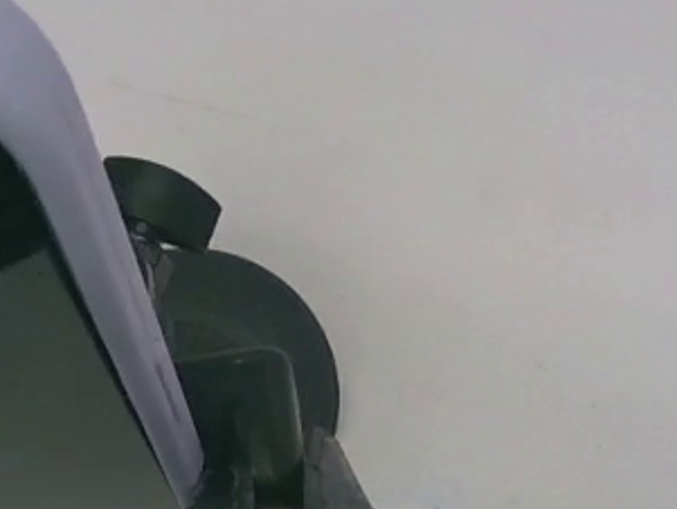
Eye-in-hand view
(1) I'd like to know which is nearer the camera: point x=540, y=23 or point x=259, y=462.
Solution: point x=259, y=462
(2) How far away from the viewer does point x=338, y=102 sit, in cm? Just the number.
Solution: 41.2
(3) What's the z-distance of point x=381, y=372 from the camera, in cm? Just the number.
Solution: 33.9
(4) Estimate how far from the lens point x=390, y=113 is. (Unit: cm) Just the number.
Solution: 40.7
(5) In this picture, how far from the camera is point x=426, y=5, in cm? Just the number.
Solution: 44.2
